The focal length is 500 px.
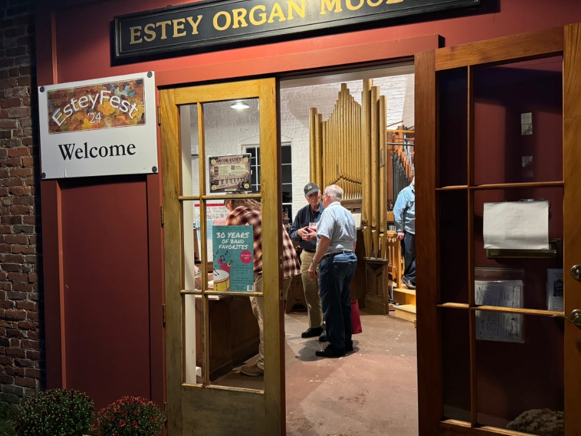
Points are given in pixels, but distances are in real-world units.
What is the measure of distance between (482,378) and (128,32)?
2.93 metres

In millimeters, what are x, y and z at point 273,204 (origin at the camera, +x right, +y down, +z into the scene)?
(-96, -78, 2926)

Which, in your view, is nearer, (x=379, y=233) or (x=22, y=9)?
(x=22, y=9)

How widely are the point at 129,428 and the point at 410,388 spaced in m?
2.20

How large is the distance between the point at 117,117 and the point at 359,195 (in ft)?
14.5

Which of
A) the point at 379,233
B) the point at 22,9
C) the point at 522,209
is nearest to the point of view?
the point at 522,209

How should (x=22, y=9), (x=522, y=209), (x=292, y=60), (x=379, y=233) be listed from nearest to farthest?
1. (x=522, y=209)
2. (x=292, y=60)
3. (x=22, y=9)
4. (x=379, y=233)

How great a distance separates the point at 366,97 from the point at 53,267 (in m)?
4.51

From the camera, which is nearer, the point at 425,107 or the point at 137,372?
the point at 425,107

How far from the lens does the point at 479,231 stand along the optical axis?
2.44 metres

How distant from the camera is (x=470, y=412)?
2.42 meters

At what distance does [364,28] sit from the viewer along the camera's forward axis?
2.73m

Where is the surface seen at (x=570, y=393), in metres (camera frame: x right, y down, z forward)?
(1.28, 0.80, 2.21)

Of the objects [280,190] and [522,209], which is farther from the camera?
[280,190]

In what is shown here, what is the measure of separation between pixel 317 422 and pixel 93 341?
1.62 metres

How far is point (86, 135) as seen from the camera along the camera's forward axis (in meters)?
3.38

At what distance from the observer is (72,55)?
346 cm

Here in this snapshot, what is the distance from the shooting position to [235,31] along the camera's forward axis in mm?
3014

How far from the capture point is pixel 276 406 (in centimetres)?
294

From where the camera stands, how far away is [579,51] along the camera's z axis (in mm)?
2153

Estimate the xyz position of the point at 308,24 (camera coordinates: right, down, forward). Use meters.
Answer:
(0.10, -1.09, 2.84)

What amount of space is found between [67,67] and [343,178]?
4.45 m

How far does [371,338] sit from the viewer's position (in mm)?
5447
